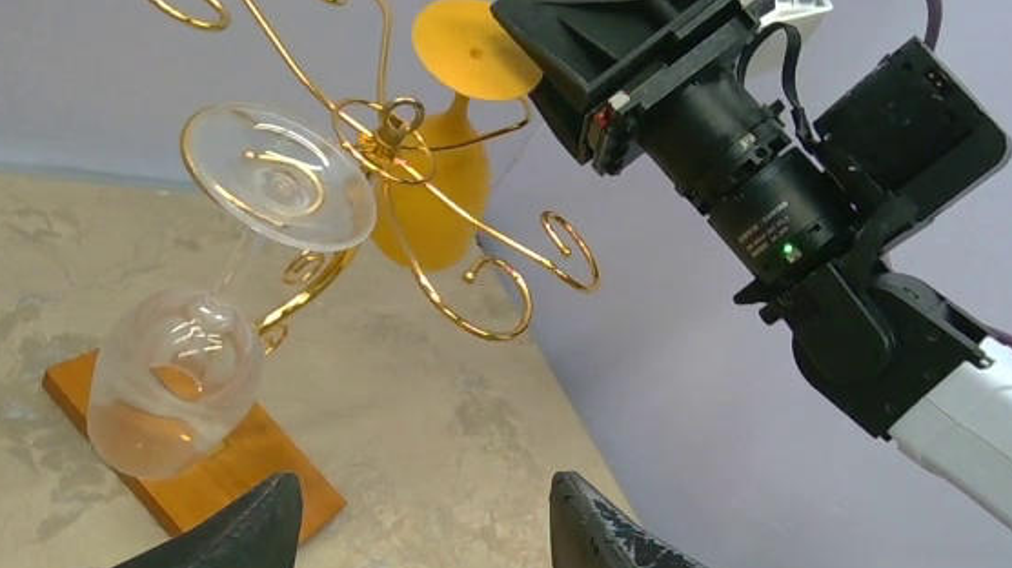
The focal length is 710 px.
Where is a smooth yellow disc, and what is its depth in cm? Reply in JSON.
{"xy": [465, 48], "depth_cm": 38.7}
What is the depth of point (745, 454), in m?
0.756
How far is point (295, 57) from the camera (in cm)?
68.7
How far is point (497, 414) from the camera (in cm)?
77.5
